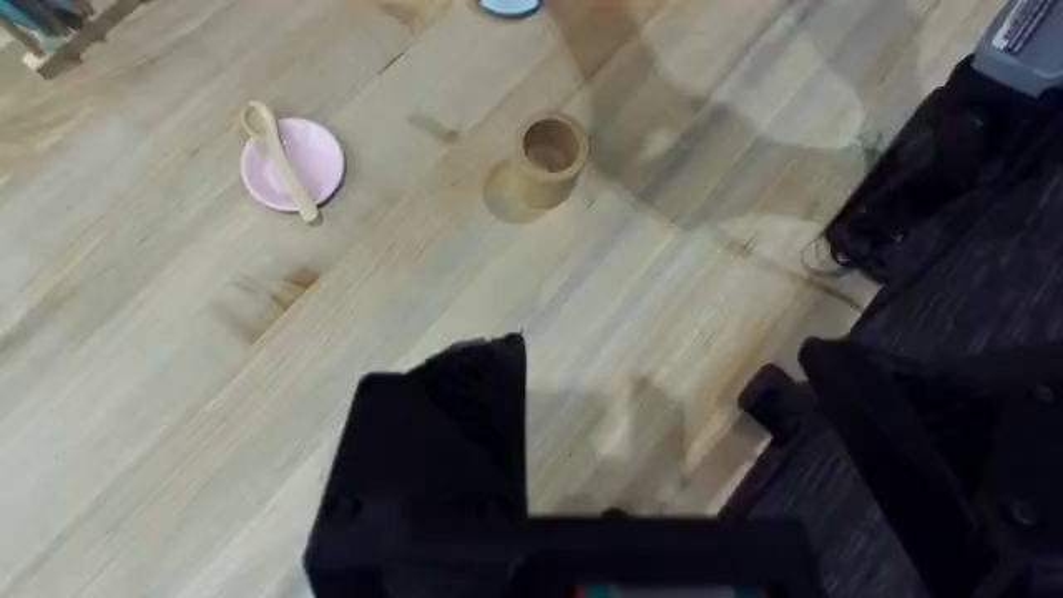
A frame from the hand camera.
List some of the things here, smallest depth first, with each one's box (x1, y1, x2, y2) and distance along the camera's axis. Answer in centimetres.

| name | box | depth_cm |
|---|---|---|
| pink plate | [241, 118, 345, 213] | 49.1 |
| wooden spoon | [241, 101, 319, 223] | 49.3 |
| wooden cup | [503, 113, 590, 209] | 49.6 |

